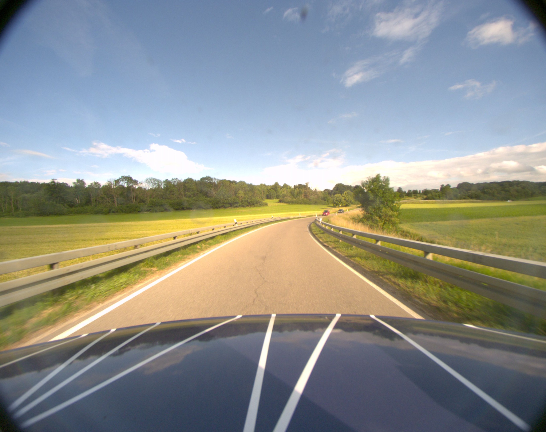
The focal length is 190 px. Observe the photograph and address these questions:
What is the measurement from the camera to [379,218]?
2463 cm

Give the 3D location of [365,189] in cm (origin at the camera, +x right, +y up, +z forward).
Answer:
(1146, 360, 2395)

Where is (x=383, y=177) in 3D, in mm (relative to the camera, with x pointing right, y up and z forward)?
(13569, 4976, 23816)

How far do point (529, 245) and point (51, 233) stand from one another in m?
102

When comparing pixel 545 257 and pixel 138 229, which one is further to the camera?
pixel 138 229

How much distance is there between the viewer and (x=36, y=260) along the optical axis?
86.6 ft

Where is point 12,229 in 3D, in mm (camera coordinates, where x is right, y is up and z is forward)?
(-88456, -3888, 64917)

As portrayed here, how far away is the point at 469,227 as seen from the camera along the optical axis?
3966 centimetres

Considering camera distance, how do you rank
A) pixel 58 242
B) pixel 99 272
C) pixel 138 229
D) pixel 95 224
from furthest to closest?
pixel 95 224, pixel 138 229, pixel 58 242, pixel 99 272

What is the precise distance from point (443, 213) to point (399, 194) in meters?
77.9

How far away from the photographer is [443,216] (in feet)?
223

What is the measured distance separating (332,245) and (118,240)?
1831 inches

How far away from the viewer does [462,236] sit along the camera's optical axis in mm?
32857

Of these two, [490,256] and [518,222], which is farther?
[518,222]

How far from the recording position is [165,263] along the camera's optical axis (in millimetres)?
6288

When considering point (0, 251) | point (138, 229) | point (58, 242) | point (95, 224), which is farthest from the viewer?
point (95, 224)

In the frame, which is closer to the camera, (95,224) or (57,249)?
(57,249)

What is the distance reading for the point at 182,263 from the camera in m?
6.59

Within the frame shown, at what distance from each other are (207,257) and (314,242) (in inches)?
241

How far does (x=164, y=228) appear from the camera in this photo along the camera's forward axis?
5894 centimetres

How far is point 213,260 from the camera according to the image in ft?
23.4

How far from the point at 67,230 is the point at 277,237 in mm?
82261

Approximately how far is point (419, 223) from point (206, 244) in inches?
2134
